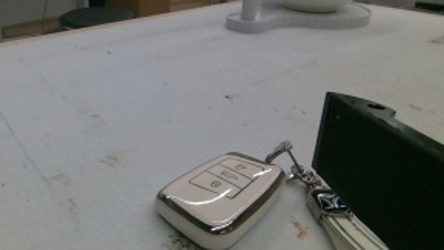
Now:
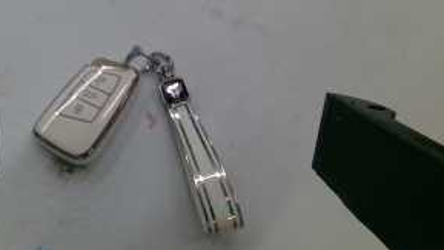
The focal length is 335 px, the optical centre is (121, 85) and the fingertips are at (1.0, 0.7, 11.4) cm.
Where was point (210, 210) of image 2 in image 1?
out of view
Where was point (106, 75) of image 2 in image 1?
[247, 164]
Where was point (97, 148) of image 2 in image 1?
[236, 229]
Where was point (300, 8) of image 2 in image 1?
out of view
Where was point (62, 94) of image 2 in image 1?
[194, 170]
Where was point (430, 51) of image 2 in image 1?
out of view
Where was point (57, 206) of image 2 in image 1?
out of view
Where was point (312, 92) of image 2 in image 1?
out of view
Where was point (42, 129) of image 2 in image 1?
[169, 192]
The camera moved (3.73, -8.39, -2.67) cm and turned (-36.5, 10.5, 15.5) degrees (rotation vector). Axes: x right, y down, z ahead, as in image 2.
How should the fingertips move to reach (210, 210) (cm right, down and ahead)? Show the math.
In image 1: out of view, so can't triangulate
Depth by eye ≈ 16.2 cm
Right of the camera = (x - centre x) * depth / focal length = (210 - 121) * 16.2 / 335 = 4.3 cm
Down from the camera = (y - centre y) * depth / focal length = (210 - 85) * 16.2 / 335 = 6.0 cm
From the fingertips = (right, down, depth) - fingertips = (4.3, 6.0, 16.2) - (1.0, 0.7, 11.4) = (3.3, 5.3, 4.8) cm
Between the fingers? no
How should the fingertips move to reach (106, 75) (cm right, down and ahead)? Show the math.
In image 1: (247, 164)
Lens distortion: small
Without the rotation = (247, 164) rotated by (36.5, -10.5, -15.5) degrees = (174, -86)
Shift in y = -86 - 75 = -161 px
Pixels from centre = -86 - 85 = -171 px
Depth = (focal length * move down - pixels from centre * move ahead) / shift = (335 * (-8.39) - (-171) * (-2.67)) / (-161) = (-2810.65 - 456.57) / (-161) = -3267.22 / (-161) = 20.3 cm
Right of the camera = (x - centre x) * depth / focal length = (106 - 121) * 20.3 / 335 = -0.9 cm
Down from the camera = (y - centre y) * depth / focal length = (75 - 85) * 20.3 / 335 = -0.6 cm
From the fingertips = (right, down, depth) - fingertips = (-0.9, -0.6, 20.3) - (1.0, 0.7, 11.4) = (-1.9, -1.3, 8.9) cm
Between the fingers? no
